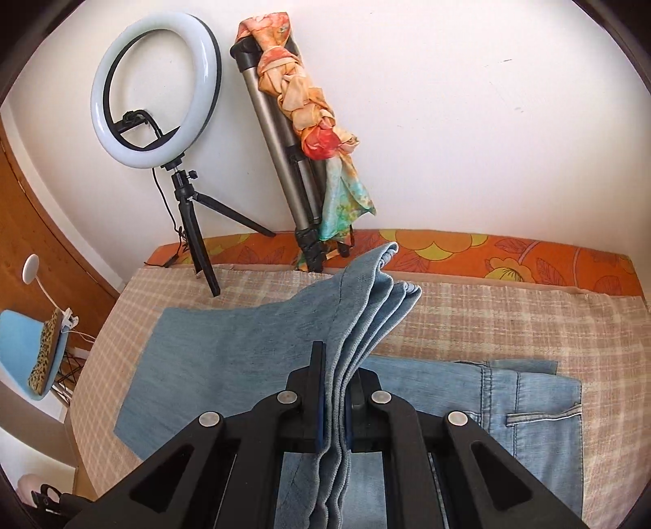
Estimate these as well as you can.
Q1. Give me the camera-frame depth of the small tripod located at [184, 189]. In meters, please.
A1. 0.308 m

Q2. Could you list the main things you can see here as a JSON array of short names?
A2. ["ring light", "small tripod", "colourful scarf", "metal poles", "jeans", "checked cloth", "orange floral cloth", "blue chair", "robot gripper"]

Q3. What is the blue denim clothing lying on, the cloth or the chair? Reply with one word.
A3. Cloth

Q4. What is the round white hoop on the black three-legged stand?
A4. A ring light

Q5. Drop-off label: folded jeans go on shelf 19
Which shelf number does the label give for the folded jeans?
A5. Shelf 19

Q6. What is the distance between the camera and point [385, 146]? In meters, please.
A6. 0.252 m

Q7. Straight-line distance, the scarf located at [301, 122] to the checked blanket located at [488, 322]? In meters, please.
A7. 0.264 m

